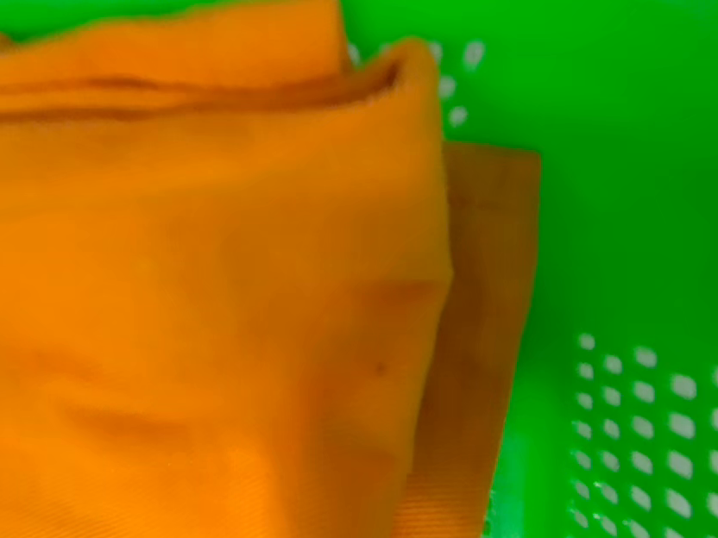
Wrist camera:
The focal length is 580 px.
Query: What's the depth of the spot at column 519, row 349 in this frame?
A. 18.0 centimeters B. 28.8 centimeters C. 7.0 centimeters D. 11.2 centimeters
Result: A
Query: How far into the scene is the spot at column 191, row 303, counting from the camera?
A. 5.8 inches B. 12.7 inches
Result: A
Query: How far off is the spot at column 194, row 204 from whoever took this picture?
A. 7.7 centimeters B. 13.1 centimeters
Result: B
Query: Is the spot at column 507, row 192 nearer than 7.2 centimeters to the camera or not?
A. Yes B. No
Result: B
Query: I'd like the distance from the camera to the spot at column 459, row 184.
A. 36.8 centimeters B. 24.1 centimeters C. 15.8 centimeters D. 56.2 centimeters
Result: C
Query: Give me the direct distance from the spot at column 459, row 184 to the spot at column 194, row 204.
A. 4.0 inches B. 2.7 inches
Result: B
